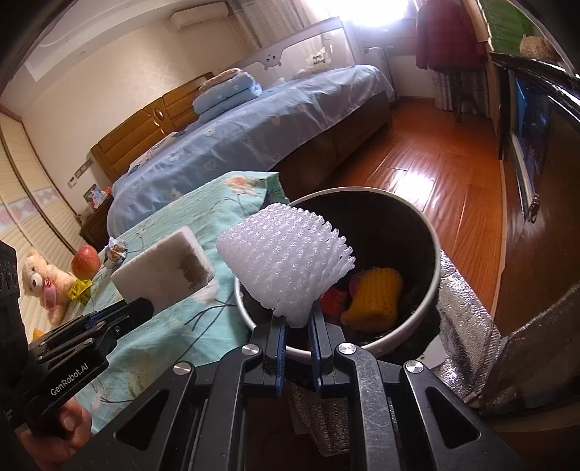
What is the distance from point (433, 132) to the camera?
3.962ft

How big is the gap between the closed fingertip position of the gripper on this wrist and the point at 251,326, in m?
0.064

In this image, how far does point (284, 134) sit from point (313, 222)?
0.774 meters

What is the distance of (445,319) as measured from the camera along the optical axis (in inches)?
12.85

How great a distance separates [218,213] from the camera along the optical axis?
300 millimetres

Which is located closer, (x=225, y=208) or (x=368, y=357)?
(x=368, y=357)

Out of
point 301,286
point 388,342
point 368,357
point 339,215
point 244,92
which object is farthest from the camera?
point 244,92

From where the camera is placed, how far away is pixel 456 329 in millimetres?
301

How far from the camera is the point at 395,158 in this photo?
1.110 m

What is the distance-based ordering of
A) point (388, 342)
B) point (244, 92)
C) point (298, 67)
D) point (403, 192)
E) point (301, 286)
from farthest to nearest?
point (298, 67) → point (244, 92) → point (403, 192) → point (388, 342) → point (301, 286)

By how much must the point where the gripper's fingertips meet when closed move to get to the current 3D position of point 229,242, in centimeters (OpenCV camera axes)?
(-4.1, -4.0, 0.3)

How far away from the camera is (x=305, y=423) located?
30.4 cm

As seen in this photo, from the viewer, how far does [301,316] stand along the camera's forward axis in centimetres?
10.3

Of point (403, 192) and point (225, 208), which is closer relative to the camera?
point (225, 208)

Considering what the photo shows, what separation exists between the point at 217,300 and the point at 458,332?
0.385m

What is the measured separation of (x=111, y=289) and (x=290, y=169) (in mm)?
768

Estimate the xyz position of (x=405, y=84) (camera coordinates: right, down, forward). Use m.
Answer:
(1.155, -1.709, 1.642)

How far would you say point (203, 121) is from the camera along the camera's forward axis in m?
1.539

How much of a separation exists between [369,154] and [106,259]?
1.350m

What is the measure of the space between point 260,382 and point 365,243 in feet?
0.848

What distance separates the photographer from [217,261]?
23.6 centimetres

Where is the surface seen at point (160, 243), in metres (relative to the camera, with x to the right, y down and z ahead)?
(-0.097, -0.004, 0.141)

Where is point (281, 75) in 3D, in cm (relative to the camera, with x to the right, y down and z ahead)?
(-13.6, -171.8, 172.1)

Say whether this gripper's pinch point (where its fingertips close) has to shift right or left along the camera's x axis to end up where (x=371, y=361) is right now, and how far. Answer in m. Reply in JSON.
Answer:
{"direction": "right", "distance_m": 0.026}

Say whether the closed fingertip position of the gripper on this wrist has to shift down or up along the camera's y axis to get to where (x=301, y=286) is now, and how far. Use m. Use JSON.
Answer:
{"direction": "up", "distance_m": 0.018}

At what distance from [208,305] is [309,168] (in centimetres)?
88.3

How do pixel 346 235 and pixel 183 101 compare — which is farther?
pixel 183 101
